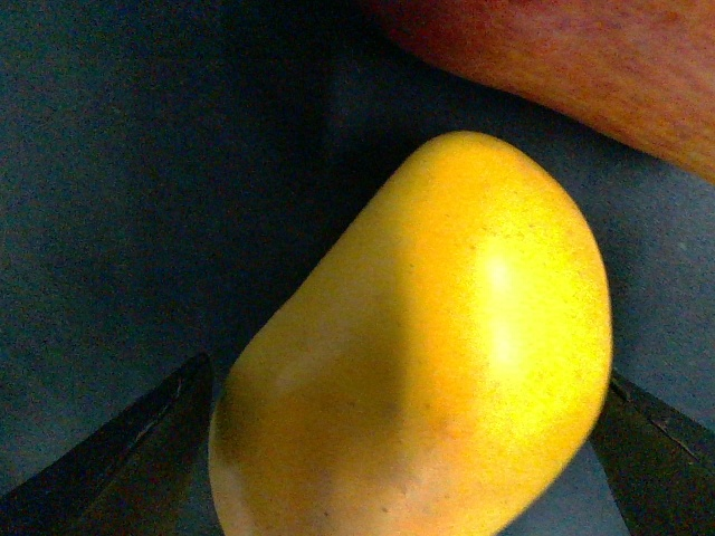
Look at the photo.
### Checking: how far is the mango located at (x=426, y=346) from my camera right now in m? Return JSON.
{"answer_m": 0.069}

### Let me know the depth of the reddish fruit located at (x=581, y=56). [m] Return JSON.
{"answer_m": 0.061}

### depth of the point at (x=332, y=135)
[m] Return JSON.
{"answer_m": 0.109}

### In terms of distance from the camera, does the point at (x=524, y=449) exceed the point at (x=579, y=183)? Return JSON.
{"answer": false}

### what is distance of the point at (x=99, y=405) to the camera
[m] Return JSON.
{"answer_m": 0.169}

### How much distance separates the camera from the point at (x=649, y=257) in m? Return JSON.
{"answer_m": 0.098}

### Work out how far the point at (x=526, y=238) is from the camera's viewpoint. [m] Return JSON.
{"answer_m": 0.071}

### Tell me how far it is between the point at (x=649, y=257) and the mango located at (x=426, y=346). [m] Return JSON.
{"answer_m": 0.063}

